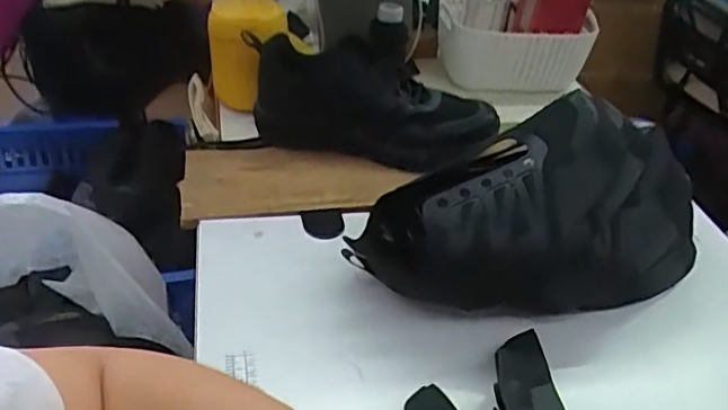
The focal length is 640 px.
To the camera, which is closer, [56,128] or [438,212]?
[438,212]

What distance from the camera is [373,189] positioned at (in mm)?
651

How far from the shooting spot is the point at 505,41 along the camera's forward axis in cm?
82.3

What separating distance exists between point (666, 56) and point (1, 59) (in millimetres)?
1435

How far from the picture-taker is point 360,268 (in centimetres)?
50.4

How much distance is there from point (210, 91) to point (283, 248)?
39.0 cm

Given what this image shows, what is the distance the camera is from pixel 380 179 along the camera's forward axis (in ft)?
2.106

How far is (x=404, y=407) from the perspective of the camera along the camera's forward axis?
1.513 ft

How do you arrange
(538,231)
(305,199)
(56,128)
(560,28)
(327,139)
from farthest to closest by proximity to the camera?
(56,128) > (560,28) > (327,139) > (305,199) > (538,231)

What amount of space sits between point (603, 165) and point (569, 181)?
3.2 centimetres

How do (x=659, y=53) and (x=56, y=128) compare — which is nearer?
(x=56, y=128)

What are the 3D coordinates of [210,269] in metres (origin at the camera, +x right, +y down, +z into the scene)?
(-0.142, 0.060, 0.587)

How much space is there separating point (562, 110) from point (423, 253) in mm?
176

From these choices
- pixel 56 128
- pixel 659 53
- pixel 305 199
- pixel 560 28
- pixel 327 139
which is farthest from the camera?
pixel 659 53

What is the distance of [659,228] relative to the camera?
0.539 meters

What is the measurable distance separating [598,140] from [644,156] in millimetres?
43

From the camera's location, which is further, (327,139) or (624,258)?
(327,139)

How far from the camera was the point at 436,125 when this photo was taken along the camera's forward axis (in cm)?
66.2

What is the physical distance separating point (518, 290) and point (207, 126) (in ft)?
1.619

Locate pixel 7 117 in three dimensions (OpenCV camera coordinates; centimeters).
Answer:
(-67.7, -16.6, 120.6)

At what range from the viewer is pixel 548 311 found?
1.670ft

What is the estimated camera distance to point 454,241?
48.0 centimetres

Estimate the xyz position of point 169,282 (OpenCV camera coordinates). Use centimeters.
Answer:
(-24.5, 9.7, 80.0)
